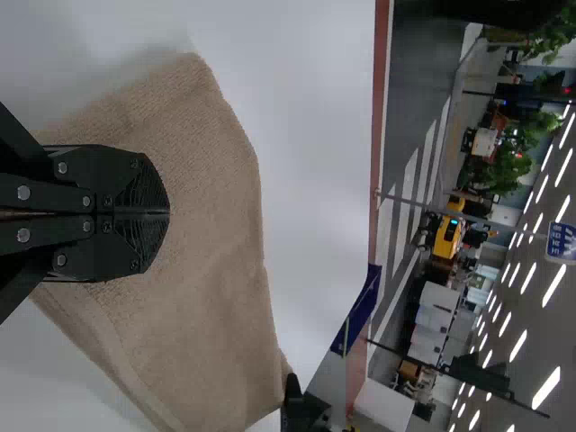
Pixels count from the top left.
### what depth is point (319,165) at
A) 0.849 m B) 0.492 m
B

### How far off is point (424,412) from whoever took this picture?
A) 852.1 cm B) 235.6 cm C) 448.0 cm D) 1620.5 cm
A

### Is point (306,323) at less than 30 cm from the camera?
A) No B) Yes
A

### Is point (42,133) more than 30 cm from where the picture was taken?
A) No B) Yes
A

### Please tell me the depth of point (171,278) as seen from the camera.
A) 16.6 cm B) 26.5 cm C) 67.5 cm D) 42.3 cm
B

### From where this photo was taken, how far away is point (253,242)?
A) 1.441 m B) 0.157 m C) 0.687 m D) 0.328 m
D

